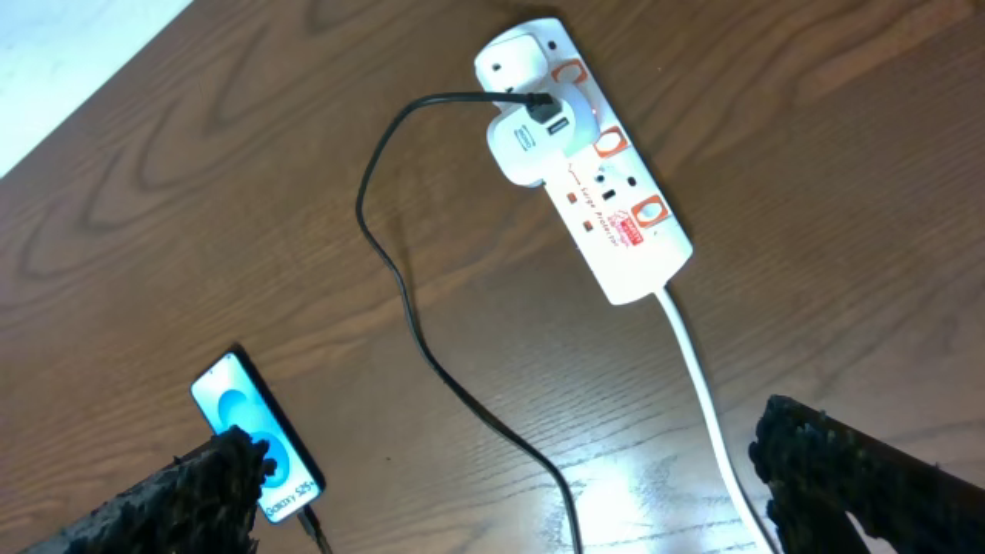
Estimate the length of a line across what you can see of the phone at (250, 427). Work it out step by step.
Actual span ~ 15.7 cm
Opposite edges: (212, 365), (301, 507)
Span in the image = sqrt((301 - 212)**2 + (507 - 365)**2) = 168 px
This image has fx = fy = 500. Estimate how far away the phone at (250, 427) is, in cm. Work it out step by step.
Distance = focal length * actual span / span in the image = 500 * 15.7 / 168 = 46.7 cm
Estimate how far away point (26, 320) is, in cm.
55.4
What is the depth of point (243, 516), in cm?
8.8
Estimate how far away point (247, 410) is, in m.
0.463
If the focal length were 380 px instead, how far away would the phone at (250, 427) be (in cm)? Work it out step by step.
Distance = focal length * actual span / span in the image = 380 * 15.7 / 168 = 35.5 cm
